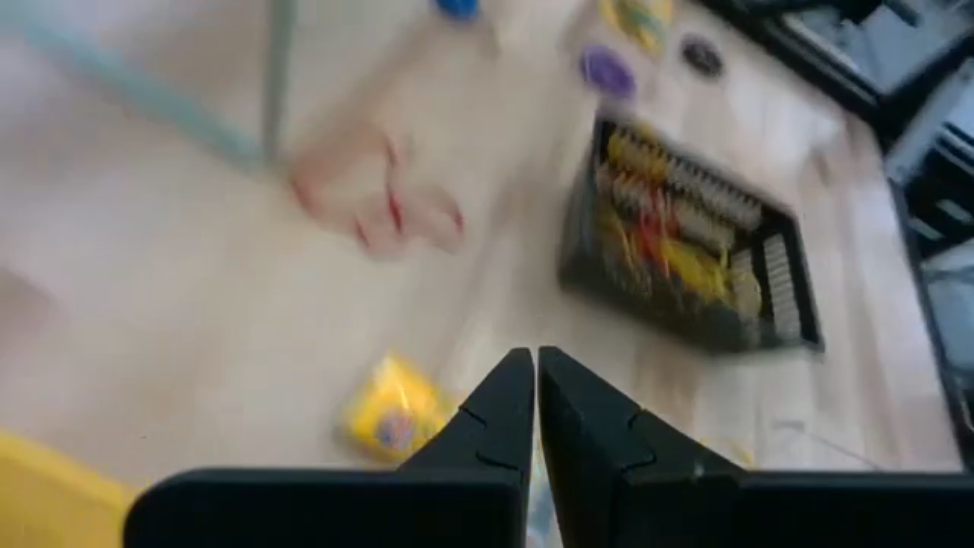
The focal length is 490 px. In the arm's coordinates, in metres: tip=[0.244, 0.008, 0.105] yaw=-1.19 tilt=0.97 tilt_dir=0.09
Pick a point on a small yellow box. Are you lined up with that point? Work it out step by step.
Small yellow box: pixel (393, 414)
Where the gripper would land if it went straight down: (408, 468)
Error right in the picture ≈ -0.012 m
Error up in the picture ≈ 0.016 m
Picture right, in the arm's axes = (cos(yaw), sin(yaw)) = (cos(-1.19), sin(-1.19)) = (0.372, -0.928)
Picture up, in the arm's axes = (-sin(yaw), cos(yaw)) = (0.928, 0.372)
Move = error right · picture right + error up · picture up = -0.012 · (0.372, -0.928) + 0.016 · (0.928, 0.372) = (0.010, 0.017) m
Goal = tip + move = (0.244, 0.008) + (0.010, 0.017) = (0.254, 0.025) m
Distance to move = √(0.010² + 0.017²) = 0.01972 m
Lined up (within 0.02 m)? 0.01972 < 0.02, so yes
